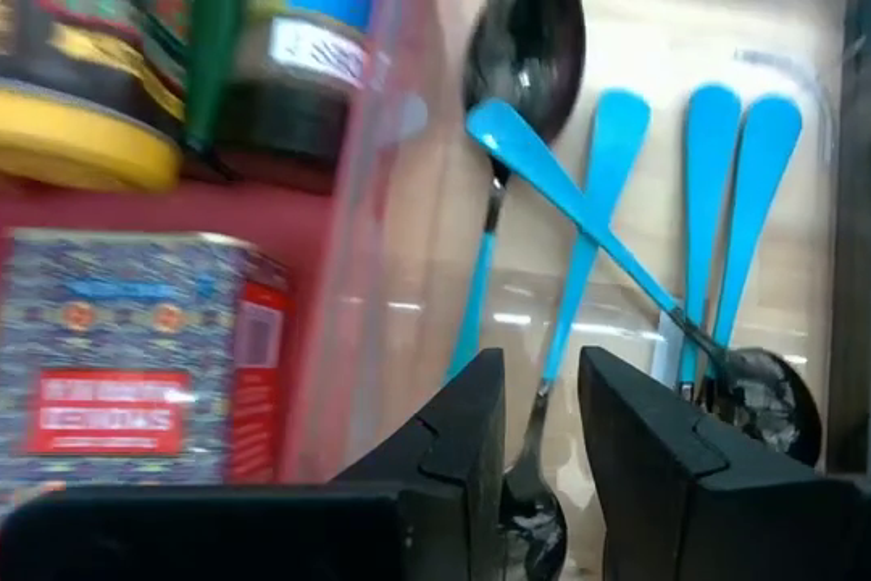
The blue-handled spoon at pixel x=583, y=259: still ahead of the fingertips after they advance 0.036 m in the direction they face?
Yes.
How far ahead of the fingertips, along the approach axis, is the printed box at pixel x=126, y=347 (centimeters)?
2.5 cm.
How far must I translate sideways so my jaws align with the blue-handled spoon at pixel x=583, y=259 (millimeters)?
Right 19 mm.
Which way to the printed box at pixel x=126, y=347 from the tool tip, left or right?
Left.
